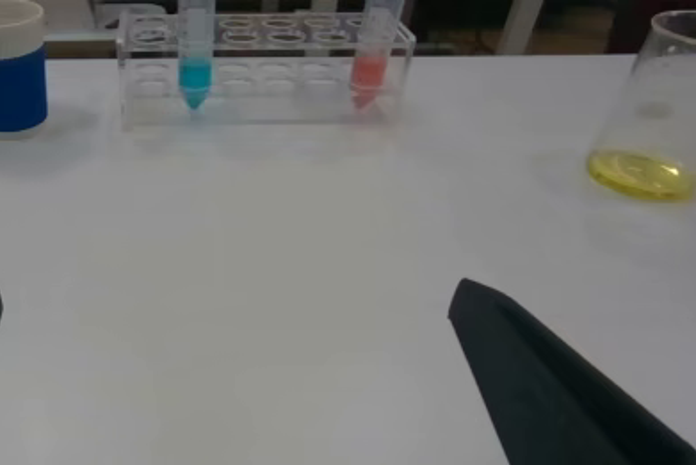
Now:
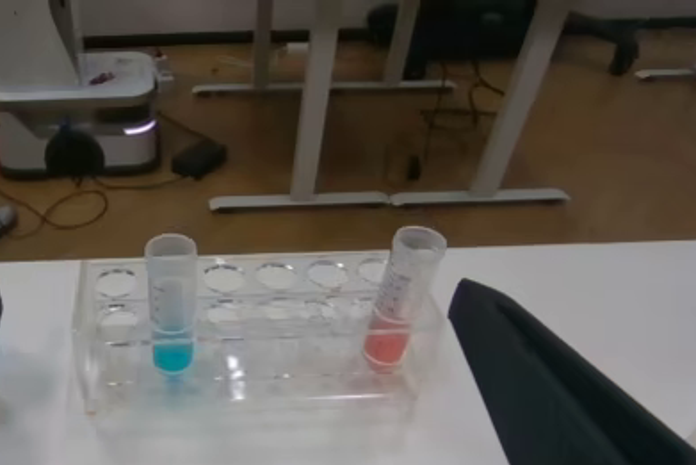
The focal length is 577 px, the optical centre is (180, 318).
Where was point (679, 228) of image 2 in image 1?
hidden
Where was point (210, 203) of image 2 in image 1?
hidden
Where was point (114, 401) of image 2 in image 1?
[147, 121]
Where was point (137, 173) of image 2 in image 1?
hidden
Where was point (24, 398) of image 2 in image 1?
[72, 124]
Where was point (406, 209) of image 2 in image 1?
hidden
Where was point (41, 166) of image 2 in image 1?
hidden
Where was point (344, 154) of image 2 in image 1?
hidden
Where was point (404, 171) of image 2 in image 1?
hidden
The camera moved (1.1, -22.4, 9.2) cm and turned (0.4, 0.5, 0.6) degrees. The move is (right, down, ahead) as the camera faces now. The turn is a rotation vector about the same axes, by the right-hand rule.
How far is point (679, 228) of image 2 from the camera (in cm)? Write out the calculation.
In image 1: hidden, so can't triangulate
Depth ≈ 177.7 cm
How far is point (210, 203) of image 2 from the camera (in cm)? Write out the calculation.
In image 1: hidden, so can't triangulate
Depth ≈ 185.9 cm
